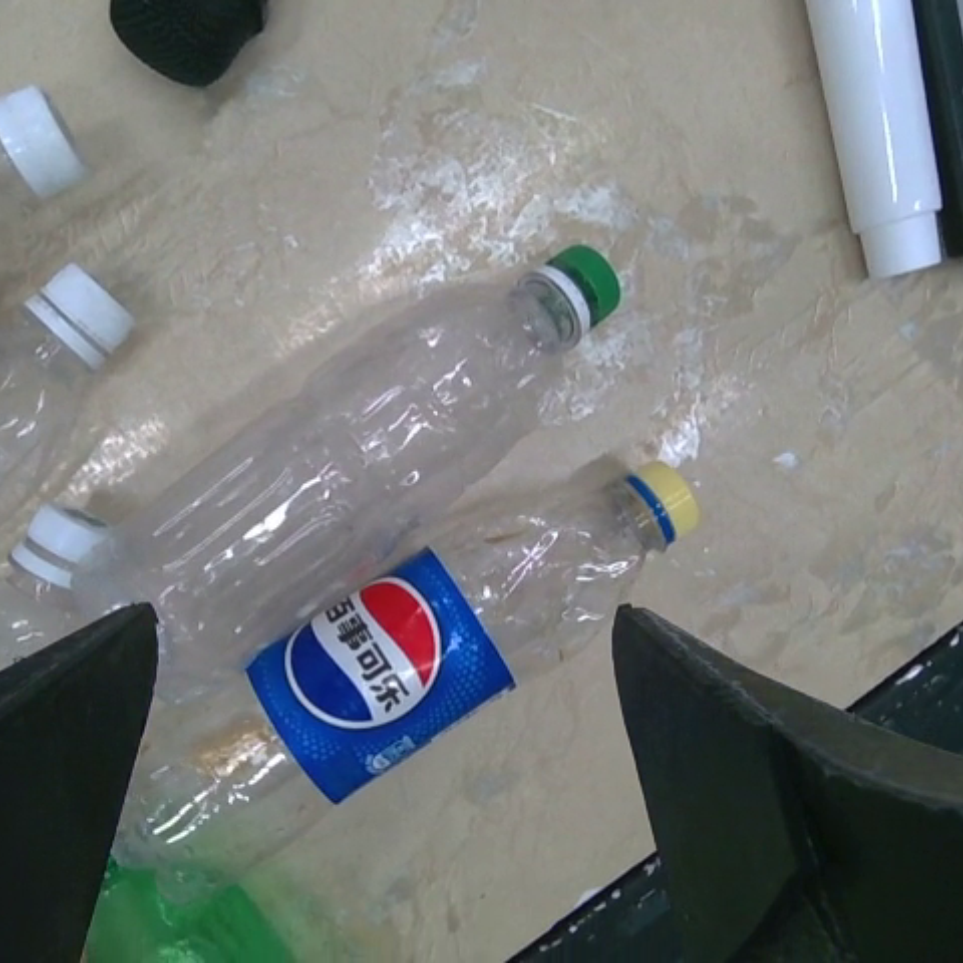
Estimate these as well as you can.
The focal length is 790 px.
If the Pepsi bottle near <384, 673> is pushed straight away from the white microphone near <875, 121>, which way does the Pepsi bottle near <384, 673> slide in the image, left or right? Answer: left
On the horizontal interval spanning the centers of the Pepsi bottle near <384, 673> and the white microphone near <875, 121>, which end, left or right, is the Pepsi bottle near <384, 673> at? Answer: left
